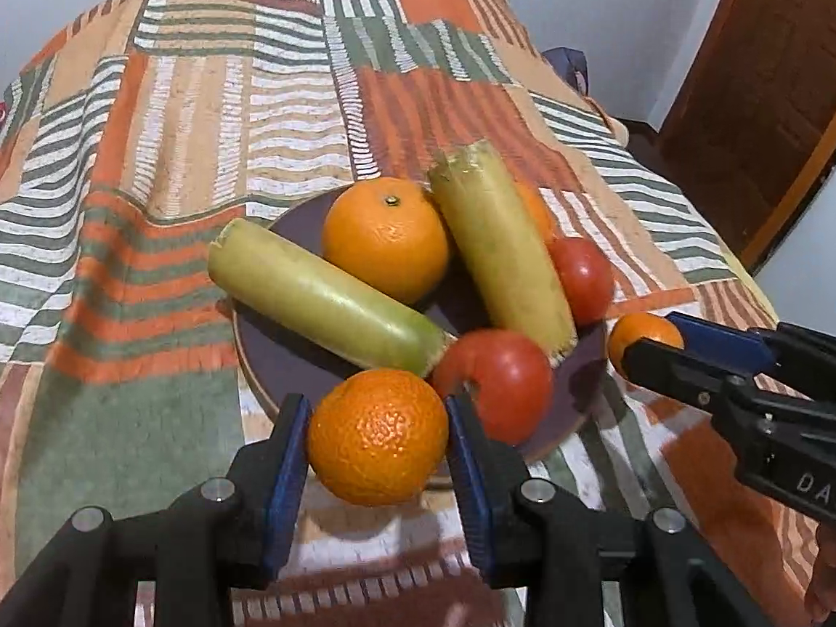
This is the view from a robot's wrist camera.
the small orange located at column 377, row 434 is the destination; in depth from the camera, the red tomato located at column 506, row 373 goes closer
If the robot picked up the red tomato located at column 506, row 373, it would carry it to the dark round plate located at column 279, row 362 by moving it to the left in the frame.
direction to move the small orange located at column 377, row 434 to reach the red tomato located at column 506, row 373, left or right: right
